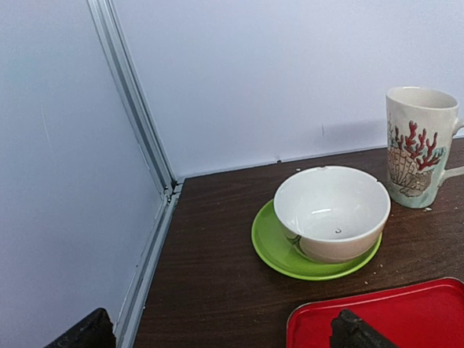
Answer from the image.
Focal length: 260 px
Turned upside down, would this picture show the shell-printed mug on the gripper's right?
No
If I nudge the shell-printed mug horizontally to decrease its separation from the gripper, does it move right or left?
Left
